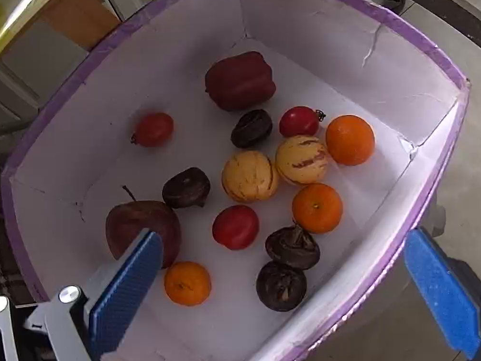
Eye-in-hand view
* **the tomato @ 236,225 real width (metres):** 0.033
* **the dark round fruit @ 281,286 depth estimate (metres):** 0.194
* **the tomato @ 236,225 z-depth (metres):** 0.212
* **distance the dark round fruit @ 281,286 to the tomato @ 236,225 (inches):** 2.2
